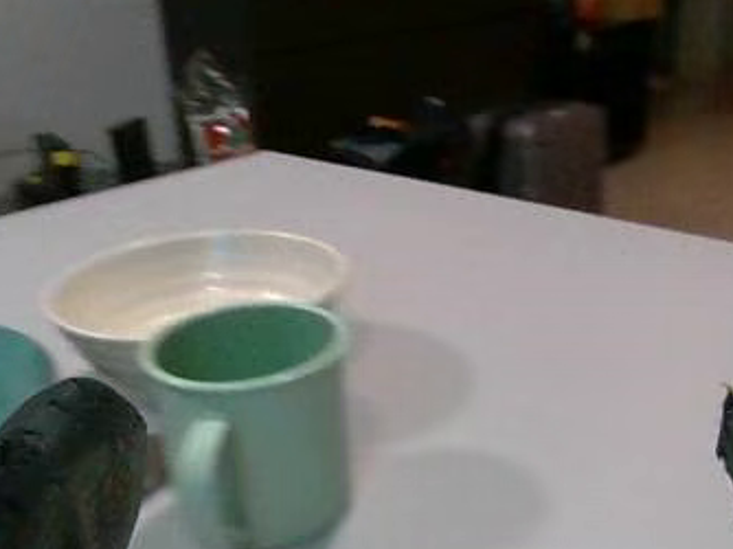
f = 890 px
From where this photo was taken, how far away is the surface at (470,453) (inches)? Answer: 16.2 inches
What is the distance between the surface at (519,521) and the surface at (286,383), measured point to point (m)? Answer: 0.119 metres
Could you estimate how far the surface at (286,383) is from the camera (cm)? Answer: 32.1 centimetres
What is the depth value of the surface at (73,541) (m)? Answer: 0.076 metres
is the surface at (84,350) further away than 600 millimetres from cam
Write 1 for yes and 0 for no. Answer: 0
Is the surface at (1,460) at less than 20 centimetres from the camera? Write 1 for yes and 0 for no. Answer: 1
